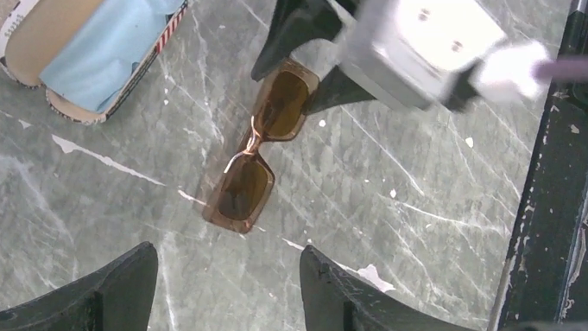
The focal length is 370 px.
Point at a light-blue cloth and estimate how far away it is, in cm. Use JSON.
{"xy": [86, 73], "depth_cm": 30.8}
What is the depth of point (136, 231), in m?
0.310
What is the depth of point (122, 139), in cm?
31.9
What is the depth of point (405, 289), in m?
0.343
